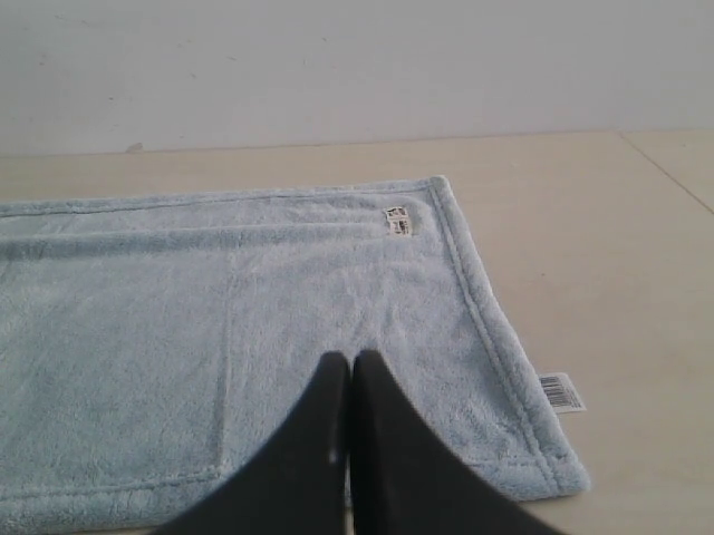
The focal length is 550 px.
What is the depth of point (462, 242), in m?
0.482
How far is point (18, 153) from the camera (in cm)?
67.2
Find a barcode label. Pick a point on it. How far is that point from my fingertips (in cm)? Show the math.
Where the fingertips would meet: at (353, 391), depth ≈ 12.0 cm
Barcode label: at (559, 392), depth ≈ 34.2 cm
Ahead = object depth − fingertip depth = 34.2 − 12.0 = 22.2 cm
Right of the fingertips ≈ 12.6 cm
Down from the fingertips ≈ 5.9 cm
Total distance = √(ahead² + right² + down²) = √(22.2² + 12.6² + 5.9²) = 26.2 cm
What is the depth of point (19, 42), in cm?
59.3
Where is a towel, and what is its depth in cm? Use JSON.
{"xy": [200, 322], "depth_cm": 40.2}
